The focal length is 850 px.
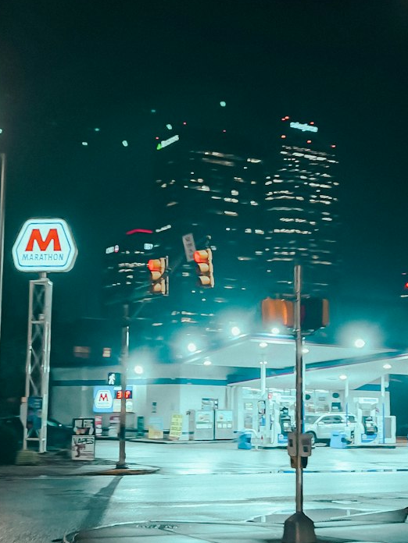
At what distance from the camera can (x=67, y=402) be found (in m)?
73.0

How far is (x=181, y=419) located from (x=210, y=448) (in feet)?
24.4

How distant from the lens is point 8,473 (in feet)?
89.9

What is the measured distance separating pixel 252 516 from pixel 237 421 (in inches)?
1868

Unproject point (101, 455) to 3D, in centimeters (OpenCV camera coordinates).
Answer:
(-487, 872, 4024)

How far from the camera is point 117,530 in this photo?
1297 centimetres

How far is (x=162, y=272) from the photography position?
26.8 meters

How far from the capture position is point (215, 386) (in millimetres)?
62046

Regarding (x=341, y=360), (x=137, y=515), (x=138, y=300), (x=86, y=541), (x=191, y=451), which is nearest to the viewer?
(x=86, y=541)

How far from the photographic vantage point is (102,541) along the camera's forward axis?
11.9m

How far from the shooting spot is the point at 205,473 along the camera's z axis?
90.3 ft

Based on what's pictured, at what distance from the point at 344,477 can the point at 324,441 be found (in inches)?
1067

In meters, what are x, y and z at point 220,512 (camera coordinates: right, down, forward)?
(0.30, 4.57, 16.12)

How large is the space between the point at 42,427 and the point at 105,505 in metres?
20.0

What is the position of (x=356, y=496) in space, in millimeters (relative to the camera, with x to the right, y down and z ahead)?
(3547, 5264, 19832)

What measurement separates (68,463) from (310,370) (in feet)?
83.6

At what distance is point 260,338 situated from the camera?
160 ft

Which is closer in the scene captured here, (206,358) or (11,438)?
(11,438)

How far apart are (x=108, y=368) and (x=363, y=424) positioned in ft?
75.1

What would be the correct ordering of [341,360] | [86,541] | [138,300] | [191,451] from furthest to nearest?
[341,360] > [191,451] > [138,300] > [86,541]

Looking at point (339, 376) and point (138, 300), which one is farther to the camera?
point (339, 376)

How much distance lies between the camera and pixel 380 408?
5618 cm
